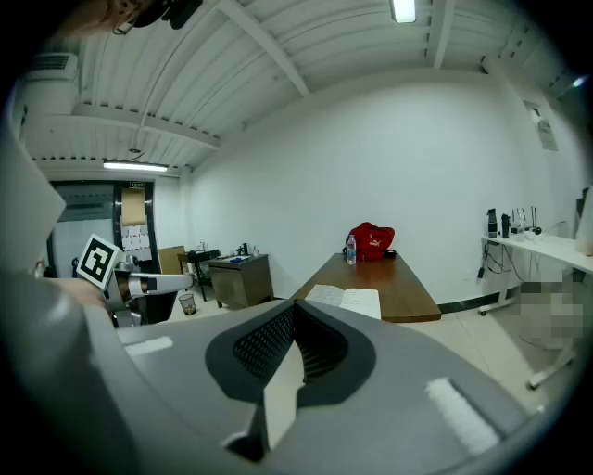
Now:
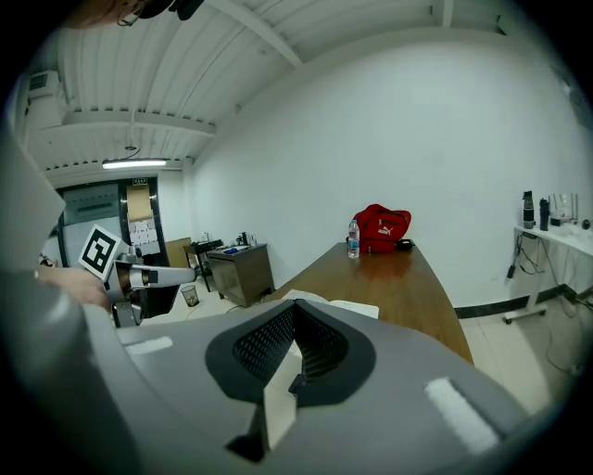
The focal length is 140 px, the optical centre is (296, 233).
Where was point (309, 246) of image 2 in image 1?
[309, 256]
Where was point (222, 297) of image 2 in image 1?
[221, 305]
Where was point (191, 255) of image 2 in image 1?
[185, 264]
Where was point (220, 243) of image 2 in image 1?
[218, 253]
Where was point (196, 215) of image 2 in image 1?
[192, 224]
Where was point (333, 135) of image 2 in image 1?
[333, 164]
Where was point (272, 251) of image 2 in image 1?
[273, 261]
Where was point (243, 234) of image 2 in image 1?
[244, 244]
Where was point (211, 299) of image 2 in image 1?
[209, 307]
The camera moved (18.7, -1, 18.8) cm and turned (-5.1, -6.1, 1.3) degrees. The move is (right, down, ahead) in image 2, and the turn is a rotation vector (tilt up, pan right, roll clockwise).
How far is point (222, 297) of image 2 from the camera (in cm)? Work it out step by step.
Match in image 1: (221, 305)
Lens distortion: too large to triangulate
Depth by eye ≈ 187.3 cm
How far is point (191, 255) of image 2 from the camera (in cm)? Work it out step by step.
Match in image 1: (185, 264)
Lens distortion: too large to triangulate
Depth by eye ≈ 257.7 cm
